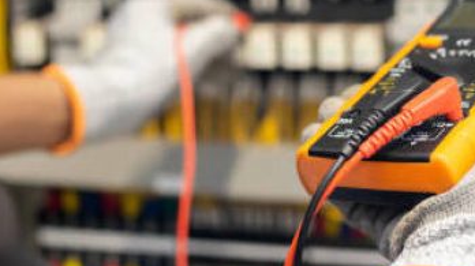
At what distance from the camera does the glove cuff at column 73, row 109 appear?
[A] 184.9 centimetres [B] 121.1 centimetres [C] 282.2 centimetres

B

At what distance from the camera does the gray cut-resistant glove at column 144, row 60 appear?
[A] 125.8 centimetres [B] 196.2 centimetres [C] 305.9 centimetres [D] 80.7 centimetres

A

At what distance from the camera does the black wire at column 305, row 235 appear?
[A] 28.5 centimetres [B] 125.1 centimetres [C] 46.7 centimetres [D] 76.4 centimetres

D

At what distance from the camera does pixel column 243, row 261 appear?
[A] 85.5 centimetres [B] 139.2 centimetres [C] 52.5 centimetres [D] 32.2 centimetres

B

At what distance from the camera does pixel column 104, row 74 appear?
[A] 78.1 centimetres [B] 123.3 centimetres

B

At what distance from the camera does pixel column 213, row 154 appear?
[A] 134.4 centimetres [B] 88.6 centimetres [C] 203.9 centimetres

A

